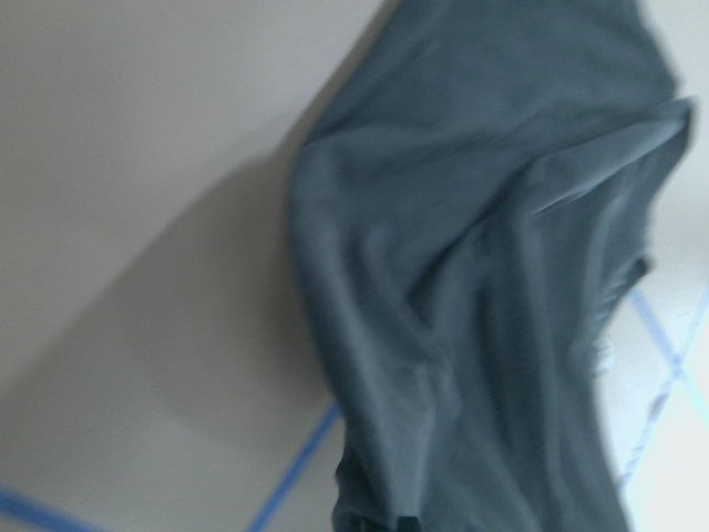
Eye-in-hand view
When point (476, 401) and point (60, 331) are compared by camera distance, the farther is point (476, 401).
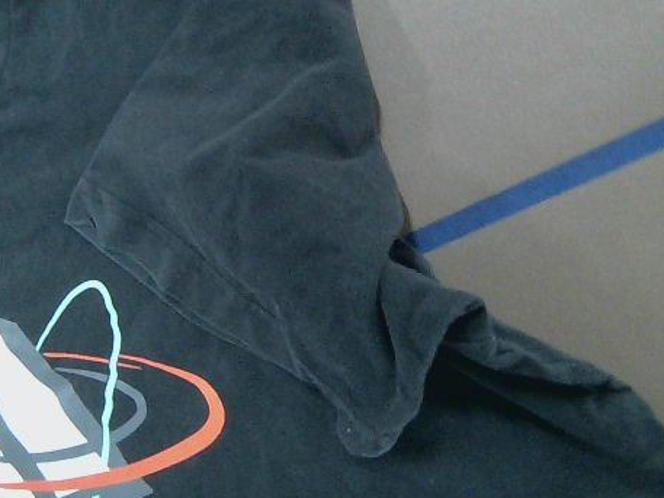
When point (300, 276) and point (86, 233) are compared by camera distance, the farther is point (86, 233).
